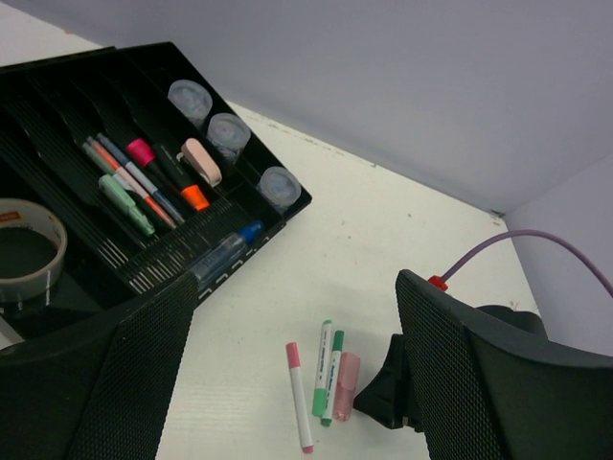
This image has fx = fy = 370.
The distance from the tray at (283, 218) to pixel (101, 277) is nine inches.
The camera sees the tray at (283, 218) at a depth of twenty inches.
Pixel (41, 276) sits thirteen inches from the camera.
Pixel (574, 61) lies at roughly twenty-five inches from the camera.
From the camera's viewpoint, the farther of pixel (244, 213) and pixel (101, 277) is pixel (244, 213).
